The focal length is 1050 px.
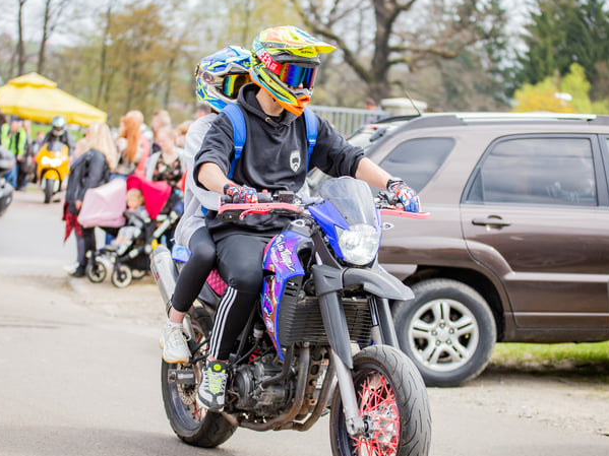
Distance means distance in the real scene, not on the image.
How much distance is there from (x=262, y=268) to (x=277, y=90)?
0.80m

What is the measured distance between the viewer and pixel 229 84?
592 cm

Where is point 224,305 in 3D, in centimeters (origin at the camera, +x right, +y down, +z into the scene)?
(-37, 35, 478)

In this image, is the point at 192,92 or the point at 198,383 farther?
the point at 192,92

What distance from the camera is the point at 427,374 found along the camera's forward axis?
7607 mm

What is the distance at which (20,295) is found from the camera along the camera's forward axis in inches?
443

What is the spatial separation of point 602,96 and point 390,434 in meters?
67.7

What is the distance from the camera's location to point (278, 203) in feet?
13.6

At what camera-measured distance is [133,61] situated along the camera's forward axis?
55.4 metres

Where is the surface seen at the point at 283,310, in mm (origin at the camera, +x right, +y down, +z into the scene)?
(-91, 352, 4475)

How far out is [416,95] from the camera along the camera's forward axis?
5196cm

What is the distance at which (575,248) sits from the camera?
766 cm

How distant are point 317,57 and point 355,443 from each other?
5.61ft

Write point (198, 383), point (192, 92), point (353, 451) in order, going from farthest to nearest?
1. point (192, 92)
2. point (198, 383)
3. point (353, 451)

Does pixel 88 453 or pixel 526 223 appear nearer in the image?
pixel 88 453

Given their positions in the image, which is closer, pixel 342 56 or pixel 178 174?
pixel 178 174

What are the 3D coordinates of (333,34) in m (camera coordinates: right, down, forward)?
(1.20, -7.93, 42.63)

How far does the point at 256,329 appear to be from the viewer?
486 centimetres

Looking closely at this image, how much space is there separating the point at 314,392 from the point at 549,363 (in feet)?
16.6

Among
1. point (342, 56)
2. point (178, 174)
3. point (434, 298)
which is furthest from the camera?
point (342, 56)

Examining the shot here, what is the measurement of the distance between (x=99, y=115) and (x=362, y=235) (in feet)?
102

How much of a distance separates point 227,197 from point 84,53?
54.1 meters

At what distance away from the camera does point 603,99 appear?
224ft
